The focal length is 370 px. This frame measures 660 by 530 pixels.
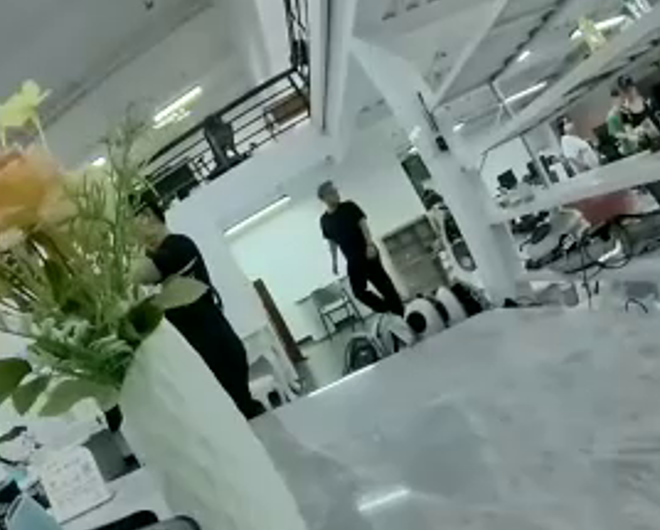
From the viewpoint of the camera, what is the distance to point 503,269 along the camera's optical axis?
2.699 m

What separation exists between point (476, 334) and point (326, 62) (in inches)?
141.72

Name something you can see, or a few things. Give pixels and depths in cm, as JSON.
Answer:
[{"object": "vase", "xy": [210, 462], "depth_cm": 17.3}]

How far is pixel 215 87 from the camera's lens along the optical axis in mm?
7870

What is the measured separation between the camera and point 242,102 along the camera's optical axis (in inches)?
213.49

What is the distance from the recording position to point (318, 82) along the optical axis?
13.029ft

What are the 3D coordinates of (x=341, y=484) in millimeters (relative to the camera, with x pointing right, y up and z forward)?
(20, -207, 323)

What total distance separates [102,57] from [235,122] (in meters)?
2.696

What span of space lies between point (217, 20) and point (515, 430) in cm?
805.7

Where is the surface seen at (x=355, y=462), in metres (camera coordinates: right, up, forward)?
(0.036, -0.200, 0.358)

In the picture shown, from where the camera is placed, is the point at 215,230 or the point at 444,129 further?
the point at 215,230

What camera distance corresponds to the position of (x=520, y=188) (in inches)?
93.39

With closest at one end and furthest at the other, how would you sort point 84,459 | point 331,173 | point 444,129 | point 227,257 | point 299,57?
1. point 84,459
2. point 444,129
3. point 227,257
4. point 299,57
5. point 331,173

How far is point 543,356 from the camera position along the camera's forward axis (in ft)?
1.343

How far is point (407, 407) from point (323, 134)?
5216mm

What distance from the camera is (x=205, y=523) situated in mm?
167

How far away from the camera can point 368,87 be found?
13.342ft

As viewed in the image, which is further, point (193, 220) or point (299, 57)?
point (299, 57)
